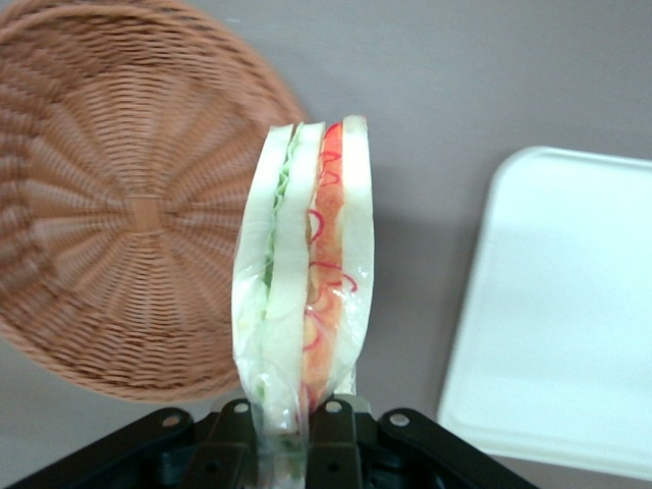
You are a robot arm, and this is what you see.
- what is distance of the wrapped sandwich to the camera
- Around 136 mm.
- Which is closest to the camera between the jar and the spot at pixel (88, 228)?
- No jar in this image.
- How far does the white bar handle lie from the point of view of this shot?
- Not in this picture.
